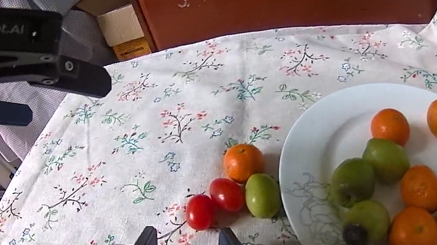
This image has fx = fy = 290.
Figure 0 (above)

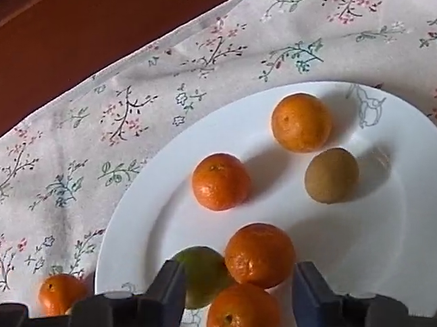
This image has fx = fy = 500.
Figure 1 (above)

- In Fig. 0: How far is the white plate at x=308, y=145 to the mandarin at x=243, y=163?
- 5.3 centimetres
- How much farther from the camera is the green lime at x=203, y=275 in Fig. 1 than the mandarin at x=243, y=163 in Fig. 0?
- 3.8 centimetres
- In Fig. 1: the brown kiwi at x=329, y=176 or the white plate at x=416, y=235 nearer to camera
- the white plate
